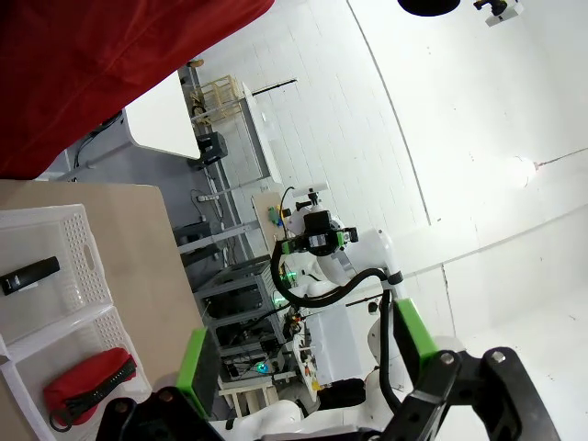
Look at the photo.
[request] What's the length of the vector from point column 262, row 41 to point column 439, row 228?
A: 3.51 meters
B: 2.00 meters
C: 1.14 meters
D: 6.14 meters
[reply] A: 3.51 meters
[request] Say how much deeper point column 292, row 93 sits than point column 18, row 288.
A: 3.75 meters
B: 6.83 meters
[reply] A: 3.75 meters
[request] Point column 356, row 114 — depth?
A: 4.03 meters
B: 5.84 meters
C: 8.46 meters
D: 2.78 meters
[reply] A: 4.03 meters
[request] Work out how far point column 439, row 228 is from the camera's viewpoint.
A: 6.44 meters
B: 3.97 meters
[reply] B: 3.97 meters
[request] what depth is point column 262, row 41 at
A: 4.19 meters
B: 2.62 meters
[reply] A: 4.19 meters
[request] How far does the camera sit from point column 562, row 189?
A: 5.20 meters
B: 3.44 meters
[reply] B: 3.44 meters
